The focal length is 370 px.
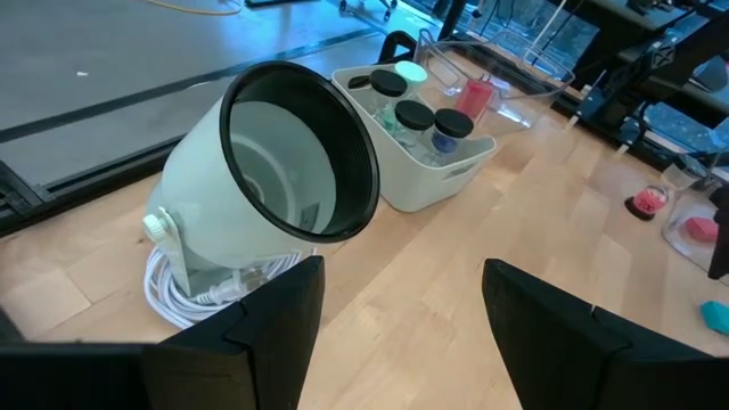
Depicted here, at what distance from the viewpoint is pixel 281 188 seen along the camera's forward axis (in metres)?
0.299

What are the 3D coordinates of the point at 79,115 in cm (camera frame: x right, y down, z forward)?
(-119.2, -38.4, 150.6)

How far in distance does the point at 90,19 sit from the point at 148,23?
27.4cm

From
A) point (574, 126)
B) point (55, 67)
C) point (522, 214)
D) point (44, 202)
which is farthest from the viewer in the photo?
point (55, 67)

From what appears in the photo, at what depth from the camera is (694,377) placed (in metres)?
0.044

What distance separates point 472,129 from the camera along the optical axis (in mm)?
414

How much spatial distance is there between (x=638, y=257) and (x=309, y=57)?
222.1 cm

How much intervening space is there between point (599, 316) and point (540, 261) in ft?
1.369

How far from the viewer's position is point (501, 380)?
0.331m

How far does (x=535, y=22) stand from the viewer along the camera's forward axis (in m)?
1.163

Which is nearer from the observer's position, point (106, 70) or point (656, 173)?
point (656, 173)

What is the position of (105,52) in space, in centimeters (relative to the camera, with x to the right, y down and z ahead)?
(-130.8, -77.6, 181.8)

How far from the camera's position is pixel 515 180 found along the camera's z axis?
0.553 metres

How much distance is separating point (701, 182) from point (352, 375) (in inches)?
30.08

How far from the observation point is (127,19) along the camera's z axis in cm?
206.7

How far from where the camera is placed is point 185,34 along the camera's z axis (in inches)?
83.64

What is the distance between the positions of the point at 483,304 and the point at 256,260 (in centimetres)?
25.4

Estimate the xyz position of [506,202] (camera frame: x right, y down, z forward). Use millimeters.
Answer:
(192, -9, 510)

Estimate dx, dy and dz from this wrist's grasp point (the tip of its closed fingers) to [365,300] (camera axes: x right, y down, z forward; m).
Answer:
(-0.013, 0.068, 0.240)

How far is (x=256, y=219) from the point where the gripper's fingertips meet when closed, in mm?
101

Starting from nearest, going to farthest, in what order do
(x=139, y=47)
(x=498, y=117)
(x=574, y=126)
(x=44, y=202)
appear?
(x=44, y=202)
(x=498, y=117)
(x=574, y=126)
(x=139, y=47)

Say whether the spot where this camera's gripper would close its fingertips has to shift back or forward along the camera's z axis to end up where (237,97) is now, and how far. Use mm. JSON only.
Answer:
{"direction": "forward", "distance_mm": 85}

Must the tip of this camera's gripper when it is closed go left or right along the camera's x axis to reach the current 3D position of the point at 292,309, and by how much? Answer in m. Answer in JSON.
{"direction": "left", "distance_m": 0.026}

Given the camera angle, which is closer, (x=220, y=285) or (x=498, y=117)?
(x=220, y=285)

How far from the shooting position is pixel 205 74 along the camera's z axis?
1.918 metres

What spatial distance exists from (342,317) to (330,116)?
0.590ft

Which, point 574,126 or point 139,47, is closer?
point 574,126
